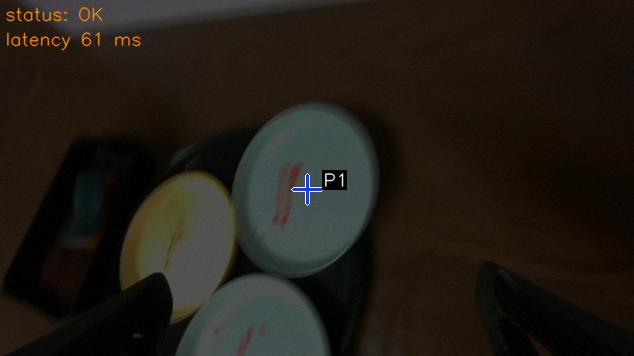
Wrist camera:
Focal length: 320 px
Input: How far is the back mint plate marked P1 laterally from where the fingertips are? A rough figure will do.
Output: 1 centimeter to the left
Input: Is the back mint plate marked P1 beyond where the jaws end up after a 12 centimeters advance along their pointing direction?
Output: yes
